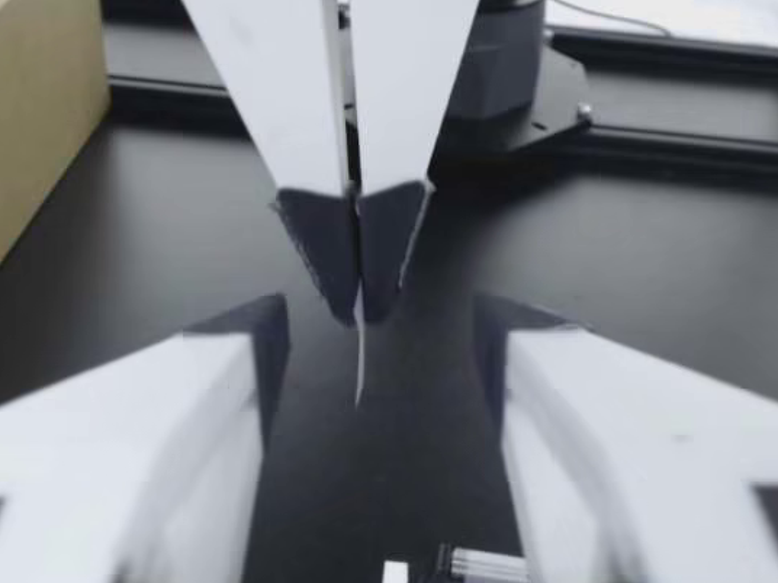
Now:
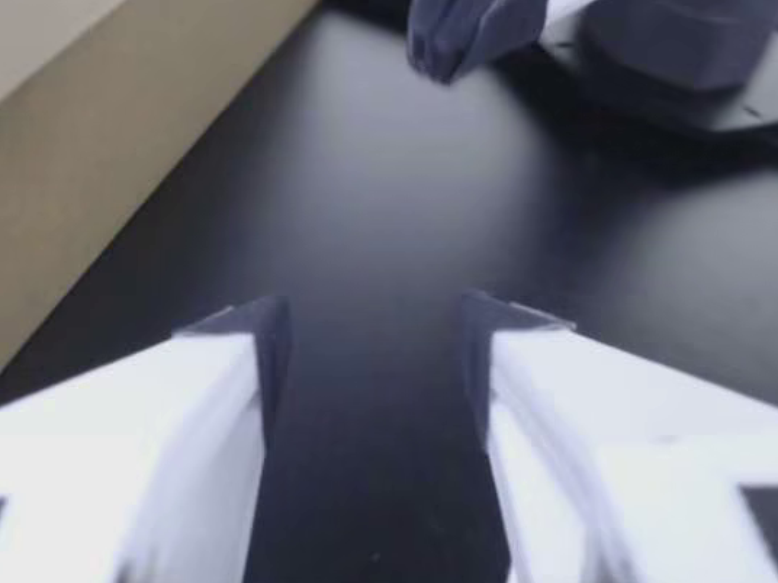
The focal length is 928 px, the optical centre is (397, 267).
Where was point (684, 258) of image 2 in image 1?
[506, 275]
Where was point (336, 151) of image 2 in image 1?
[141, 255]
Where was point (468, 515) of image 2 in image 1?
[331, 577]
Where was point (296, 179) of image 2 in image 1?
[104, 290]
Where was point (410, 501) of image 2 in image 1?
[268, 579]
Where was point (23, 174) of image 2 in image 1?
out of view
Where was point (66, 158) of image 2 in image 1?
out of view
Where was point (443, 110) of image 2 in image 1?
[246, 193]
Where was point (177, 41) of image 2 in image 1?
out of view
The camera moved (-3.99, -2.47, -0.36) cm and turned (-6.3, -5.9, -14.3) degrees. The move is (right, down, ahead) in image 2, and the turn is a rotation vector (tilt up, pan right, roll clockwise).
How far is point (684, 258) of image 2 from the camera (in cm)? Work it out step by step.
Match in image 1: (506, 275)
Lens distortion: small
Without the rotation = (506, 275) rotated by (6.3, 5.9, 14.3) degrees = (611, 212)
Disparity in x = 611 - 684 = -73 px
Pixels from centre = 611 - 397 = 214 px
Depth = (focal length · move right - pixels from centre · move ahead) / disparity = (928 · (-3.99) - 214 · (-0.36)) / (-73) = (-3702.72 - (-77.04)) / (-73) = -3625.68 / (-73) = 49.7 cm
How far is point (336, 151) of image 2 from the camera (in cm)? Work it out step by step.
Match in image 1: (141, 255)
Lens distortion: small
Without the rotation = (141, 255) rotated by (6.3, 5.9, 14.3) degrees = (262, 104)
Disparity in x = 262 - 336 = -74 px
Pixels from centre = 262 - 397 = -135 px
Depth = (focal length · move right - pixels from centre · move ahead) / disparity = (928 · (-3.99) - (-135) · (-0.36)) / (-74) = (-3702.72 - 48.6) / (-74) = -3751.32 / (-74) = 50.7 cm
